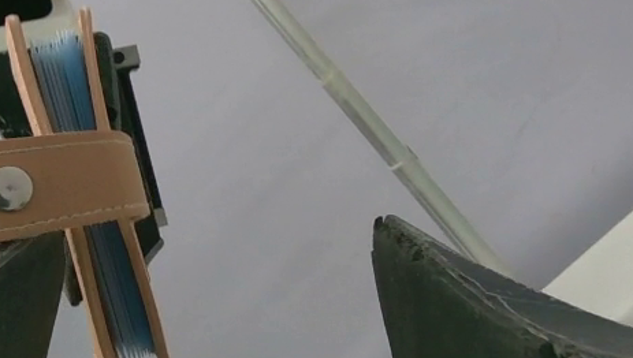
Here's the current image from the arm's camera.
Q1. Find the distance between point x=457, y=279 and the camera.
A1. 10.5 cm or so.

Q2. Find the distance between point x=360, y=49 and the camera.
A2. 69.5 cm or so.

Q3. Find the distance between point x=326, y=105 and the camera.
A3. 69.9 cm or so.

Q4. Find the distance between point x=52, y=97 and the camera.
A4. 14.7 cm or so.

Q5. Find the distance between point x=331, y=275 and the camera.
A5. 73.1 cm or so.

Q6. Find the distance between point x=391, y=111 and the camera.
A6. 71.1 cm or so.

